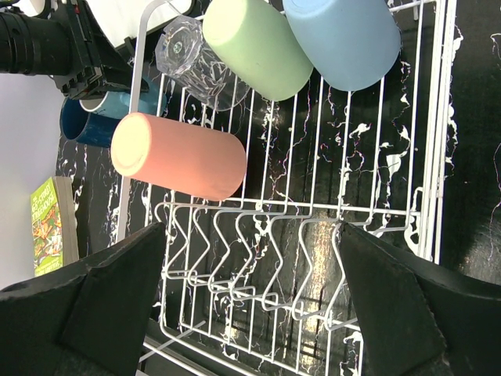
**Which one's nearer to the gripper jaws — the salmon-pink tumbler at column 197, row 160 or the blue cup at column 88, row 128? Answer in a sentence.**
The salmon-pink tumbler is the nearer one.

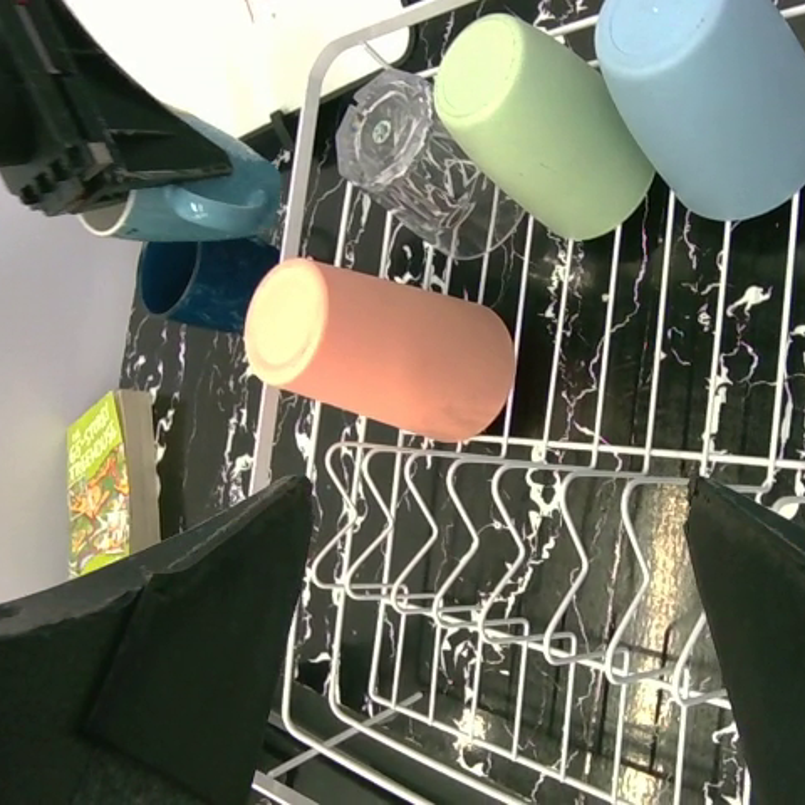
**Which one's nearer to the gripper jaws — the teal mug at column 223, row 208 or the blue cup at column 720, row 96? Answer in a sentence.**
The blue cup is the nearer one.

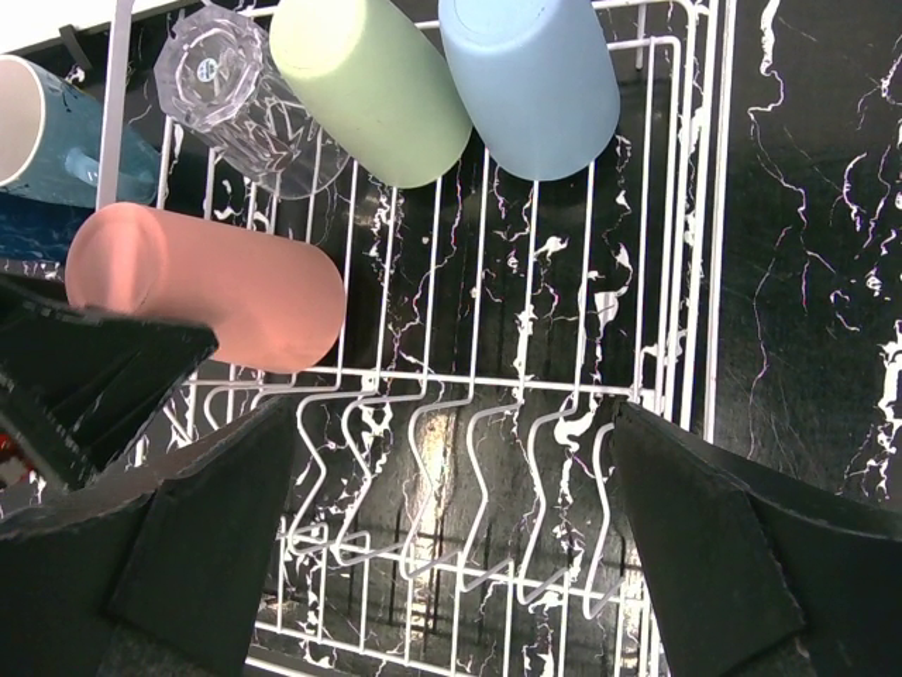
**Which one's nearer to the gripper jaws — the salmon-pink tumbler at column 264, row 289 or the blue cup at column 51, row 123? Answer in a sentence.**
The salmon-pink tumbler is the nearer one.

